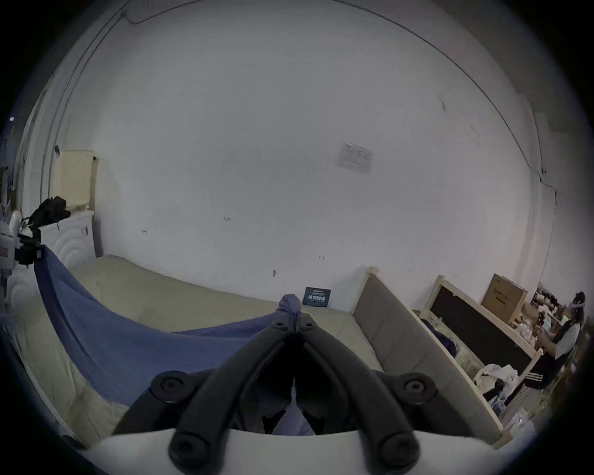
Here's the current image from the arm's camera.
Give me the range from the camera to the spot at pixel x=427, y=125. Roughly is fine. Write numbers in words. Eighty-eight centimetres
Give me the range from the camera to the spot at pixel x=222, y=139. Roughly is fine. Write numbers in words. Eighty-four centimetres
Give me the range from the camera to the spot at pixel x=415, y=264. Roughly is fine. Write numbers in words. One hundred fifteen centimetres
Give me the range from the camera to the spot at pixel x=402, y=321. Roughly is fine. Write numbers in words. Sixty-three centimetres
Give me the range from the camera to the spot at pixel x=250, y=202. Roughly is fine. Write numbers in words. Ninety-five centimetres
